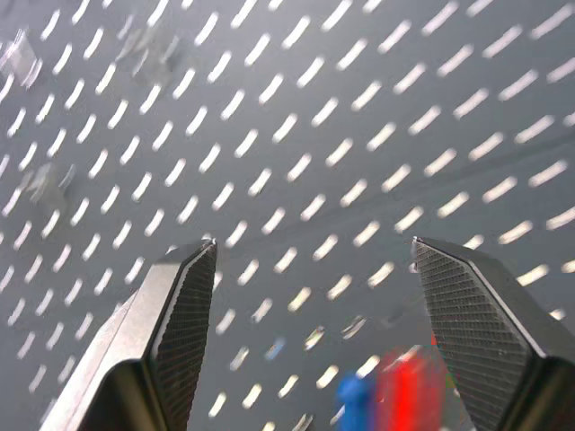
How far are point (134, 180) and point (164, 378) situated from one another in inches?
6.03

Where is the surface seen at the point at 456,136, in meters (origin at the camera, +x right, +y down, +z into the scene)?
(0.079, -0.038, 0.163)

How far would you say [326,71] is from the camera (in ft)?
0.577

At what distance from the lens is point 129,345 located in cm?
6.1

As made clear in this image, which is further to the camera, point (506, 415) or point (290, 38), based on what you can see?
point (290, 38)

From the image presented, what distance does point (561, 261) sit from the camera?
15.7 cm

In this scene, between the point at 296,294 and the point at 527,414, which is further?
the point at 296,294

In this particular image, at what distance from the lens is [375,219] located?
0.170 m

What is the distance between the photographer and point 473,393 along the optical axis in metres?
0.076

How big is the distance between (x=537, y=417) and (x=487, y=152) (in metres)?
0.132

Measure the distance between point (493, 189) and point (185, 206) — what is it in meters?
0.152

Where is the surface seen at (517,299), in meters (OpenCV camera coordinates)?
(0.045, 0.016, 0.068)

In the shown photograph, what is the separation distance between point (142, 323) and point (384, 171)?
136mm

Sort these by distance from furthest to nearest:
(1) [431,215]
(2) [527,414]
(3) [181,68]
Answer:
(3) [181,68] → (1) [431,215] → (2) [527,414]

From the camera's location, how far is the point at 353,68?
0.173 m

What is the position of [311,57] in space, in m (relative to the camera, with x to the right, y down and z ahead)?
(0.012, -0.081, 0.179)

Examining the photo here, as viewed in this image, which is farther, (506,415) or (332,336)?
(332,336)

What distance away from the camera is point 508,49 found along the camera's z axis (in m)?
0.162

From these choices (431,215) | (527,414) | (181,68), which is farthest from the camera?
(181,68)

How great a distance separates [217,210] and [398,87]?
108 millimetres

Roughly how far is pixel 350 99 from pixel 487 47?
67 millimetres

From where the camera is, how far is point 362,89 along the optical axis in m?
0.173

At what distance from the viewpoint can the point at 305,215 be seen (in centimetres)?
17.7
